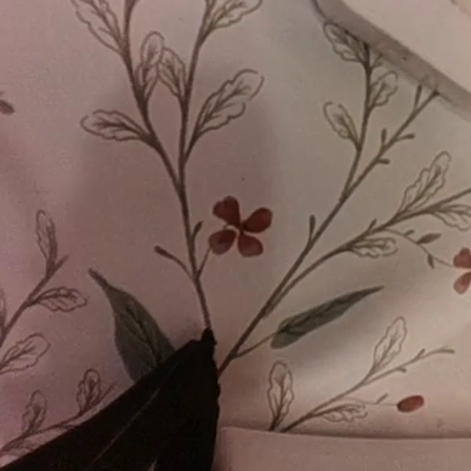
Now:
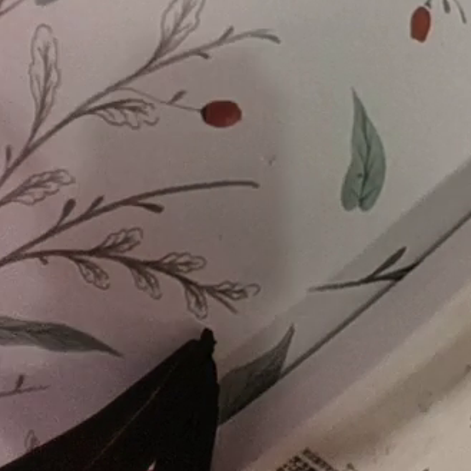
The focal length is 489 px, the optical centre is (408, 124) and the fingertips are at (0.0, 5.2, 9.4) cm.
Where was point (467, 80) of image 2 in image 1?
out of view
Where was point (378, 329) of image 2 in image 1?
out of view
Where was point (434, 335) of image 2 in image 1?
out of view
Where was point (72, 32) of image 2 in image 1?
[303, 365]
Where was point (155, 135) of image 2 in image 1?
[363, 423]
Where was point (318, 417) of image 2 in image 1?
out of view
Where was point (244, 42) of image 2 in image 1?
[431, 357]
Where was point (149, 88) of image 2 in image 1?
[362, 395]
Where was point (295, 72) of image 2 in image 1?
[462, 369]
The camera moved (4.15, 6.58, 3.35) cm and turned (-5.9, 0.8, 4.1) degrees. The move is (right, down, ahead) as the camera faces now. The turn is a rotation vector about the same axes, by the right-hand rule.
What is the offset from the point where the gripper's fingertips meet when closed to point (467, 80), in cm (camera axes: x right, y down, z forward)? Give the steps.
Match in image 1: out of view, so can't triangulate
Depth ≈ 12.0 cm
Right of the camera = (x - centre x) * depth / focal length = (467 - 408) * 12.0 / 489 = 1.4 cm
Down from the camera = (y - centre y) * depth / focal length = (80 - 124) * 12.0 / 489 = -1.1 cm
From the fingertips = (right, down, depth) - fingertips = (1.4, -1.1, 12.0) - (0.0, 5.2, 9.4) = (1.4, -6.3, 2.6) cm
Would closing now pinch that exact spot? no
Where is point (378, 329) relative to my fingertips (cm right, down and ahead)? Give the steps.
Match in image 1: out of view, so can't triangulate
Depth ≈ 10.4 cm
Right of the camera ≈ -0.7 cm
Down from the camera ≈ 4.6 cm
From the fingertips = (right, down, depth) - fingertips = (-0.7, 4.6, 10.4) - (0.0, 5.2, 9.4) = (-0.7, -0.6, 1.0) cm
Would closing now pinch that exact spot? maybe
